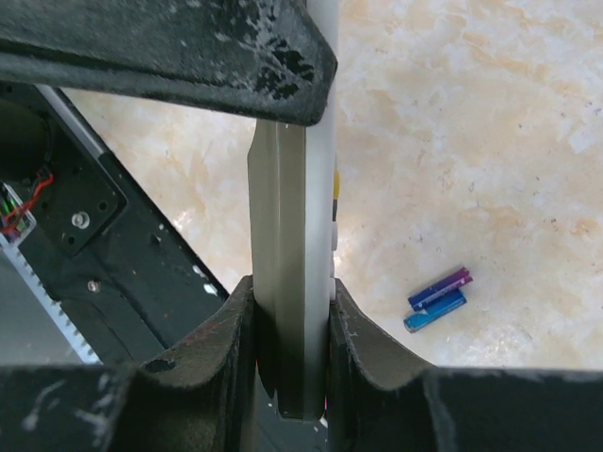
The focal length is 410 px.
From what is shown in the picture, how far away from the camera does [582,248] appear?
0.251 meters

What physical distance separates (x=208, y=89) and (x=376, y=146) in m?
0.231

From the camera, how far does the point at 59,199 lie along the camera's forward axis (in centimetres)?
33.4

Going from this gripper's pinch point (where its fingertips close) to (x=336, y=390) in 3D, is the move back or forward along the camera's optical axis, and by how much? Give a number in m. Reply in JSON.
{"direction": "back", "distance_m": 0.051}

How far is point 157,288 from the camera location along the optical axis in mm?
319

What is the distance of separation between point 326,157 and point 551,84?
0.241 meters

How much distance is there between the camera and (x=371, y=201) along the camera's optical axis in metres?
0.283

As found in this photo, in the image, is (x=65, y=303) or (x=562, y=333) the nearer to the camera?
(x=562, y=333)

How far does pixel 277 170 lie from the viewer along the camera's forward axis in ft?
0.299

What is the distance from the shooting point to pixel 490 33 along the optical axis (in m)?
0.268

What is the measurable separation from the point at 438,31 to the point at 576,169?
0.420 feet

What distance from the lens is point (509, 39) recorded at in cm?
26.5

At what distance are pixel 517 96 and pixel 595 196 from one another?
0.262 feet

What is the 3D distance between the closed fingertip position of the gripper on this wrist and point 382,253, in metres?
0.144

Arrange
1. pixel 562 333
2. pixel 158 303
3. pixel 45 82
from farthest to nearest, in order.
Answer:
pixel 158 303
pixel 562 333
pixel 45 82

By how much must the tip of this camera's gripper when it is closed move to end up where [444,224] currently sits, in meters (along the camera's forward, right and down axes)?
(0.123, 0.098, -0.022)

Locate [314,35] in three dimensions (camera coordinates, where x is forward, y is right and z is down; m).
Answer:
(0.065, 0.002, -0.030)

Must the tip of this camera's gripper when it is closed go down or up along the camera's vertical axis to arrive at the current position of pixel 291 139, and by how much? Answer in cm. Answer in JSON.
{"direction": "up", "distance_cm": 4.0}

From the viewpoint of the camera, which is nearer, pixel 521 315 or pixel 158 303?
pixel 521 315

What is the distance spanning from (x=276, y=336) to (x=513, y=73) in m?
0.250

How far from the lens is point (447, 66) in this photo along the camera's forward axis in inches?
10.78

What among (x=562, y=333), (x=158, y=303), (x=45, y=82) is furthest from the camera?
(x=158, y=303)

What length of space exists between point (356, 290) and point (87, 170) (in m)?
0.233

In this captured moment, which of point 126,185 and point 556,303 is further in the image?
point 126,185

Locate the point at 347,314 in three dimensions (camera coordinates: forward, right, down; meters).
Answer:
(0.106, 0.012, 0.023)

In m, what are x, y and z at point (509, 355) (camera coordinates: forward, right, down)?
(0.259, 0.134, 0.084)

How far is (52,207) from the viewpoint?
0.336 m
